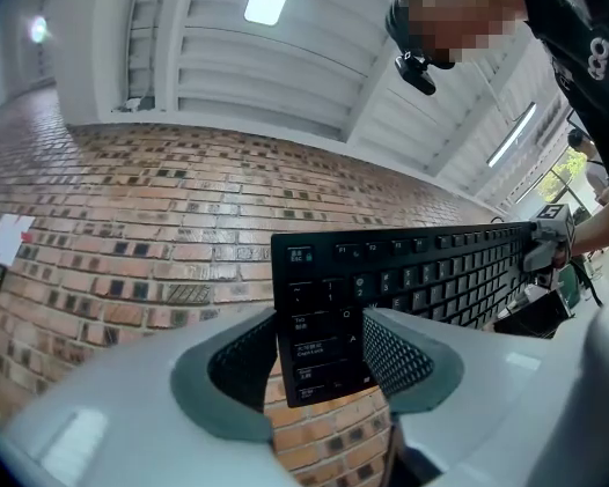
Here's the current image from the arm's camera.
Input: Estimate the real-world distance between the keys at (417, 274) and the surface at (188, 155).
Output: approx. 97 cm
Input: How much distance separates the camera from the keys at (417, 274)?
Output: approx. 10 cm
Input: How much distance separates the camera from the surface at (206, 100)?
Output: approx. 107 cm
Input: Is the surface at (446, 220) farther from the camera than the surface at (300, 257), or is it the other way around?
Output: the surface at (446, 220)
